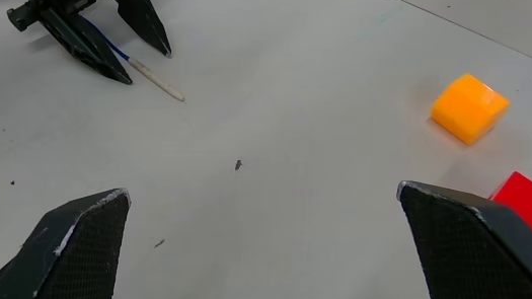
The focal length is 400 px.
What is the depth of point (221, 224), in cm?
19.5
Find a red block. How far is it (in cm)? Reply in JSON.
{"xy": [518, 193], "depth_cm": 17.8}
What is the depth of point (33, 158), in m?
0.217
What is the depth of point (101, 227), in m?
0.084
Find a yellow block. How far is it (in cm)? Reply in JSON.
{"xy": [468, 108], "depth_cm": 22.2}
